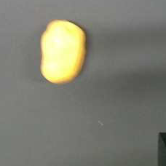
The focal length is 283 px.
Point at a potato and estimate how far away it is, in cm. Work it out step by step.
Pixel: (63, 51)
Edges: (63, 20), (63, 83)
Size in the image = 83 - 20 = 63 px
True size ~ 9.3 cm
Depth = focal length * true size / size in the image = 283 * 9.3 / 63 = 41.8 cm
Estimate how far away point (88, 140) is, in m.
0.48
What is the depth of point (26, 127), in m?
0.48
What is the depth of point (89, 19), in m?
0.44
